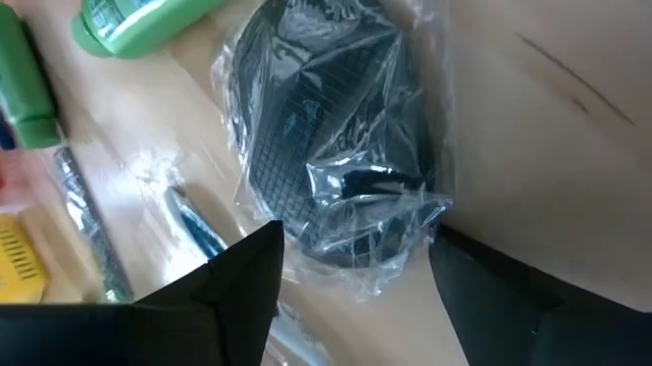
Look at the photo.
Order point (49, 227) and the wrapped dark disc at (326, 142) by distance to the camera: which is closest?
the wrapped dark disc at (326, 142)
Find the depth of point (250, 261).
7.4 cm
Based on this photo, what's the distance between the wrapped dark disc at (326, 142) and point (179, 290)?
6.3 cm
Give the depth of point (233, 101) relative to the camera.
12.9 cm
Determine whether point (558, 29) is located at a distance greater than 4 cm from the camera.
yep
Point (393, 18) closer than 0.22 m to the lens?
yep
